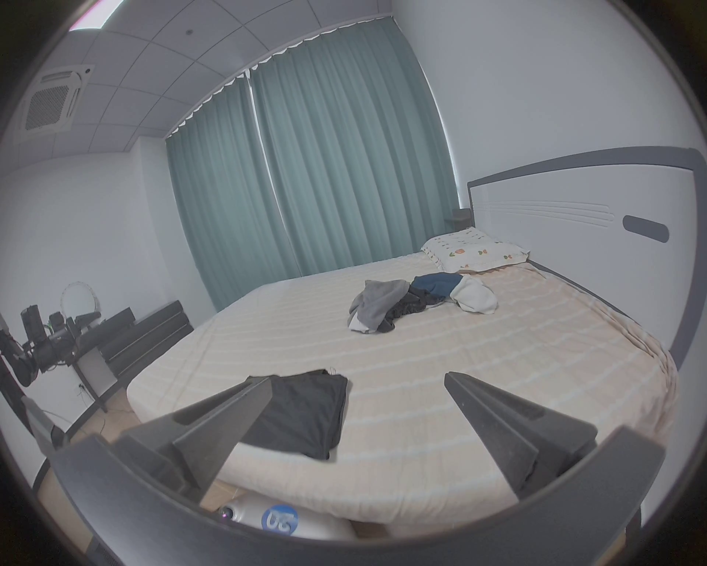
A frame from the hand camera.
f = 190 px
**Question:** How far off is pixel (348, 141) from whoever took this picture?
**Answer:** 4.9 ft

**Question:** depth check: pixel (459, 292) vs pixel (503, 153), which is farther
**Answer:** pixel (503, 153)

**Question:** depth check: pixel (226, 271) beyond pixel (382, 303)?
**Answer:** yep

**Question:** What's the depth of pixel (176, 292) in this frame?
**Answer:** 6.4 ft

